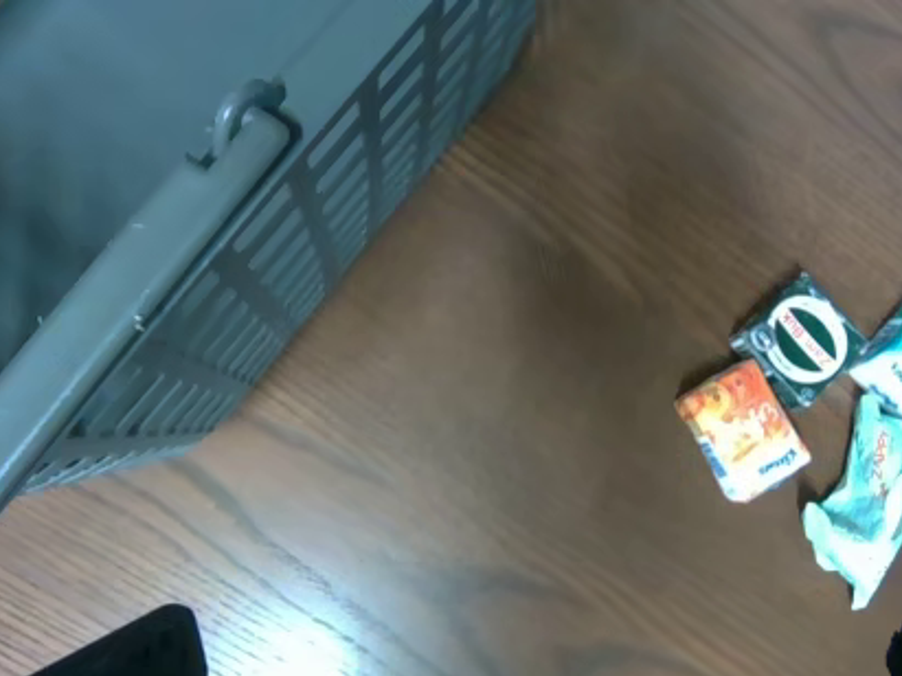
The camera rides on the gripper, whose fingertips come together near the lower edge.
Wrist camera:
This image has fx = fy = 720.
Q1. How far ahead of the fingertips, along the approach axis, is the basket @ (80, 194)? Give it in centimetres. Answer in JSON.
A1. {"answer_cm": 32.8}

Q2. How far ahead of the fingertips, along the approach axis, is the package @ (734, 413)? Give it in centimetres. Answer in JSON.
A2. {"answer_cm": 31.1}

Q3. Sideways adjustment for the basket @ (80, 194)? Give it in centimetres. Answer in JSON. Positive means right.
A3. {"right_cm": -25.5}

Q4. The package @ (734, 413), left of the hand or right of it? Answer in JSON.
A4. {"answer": "right"}

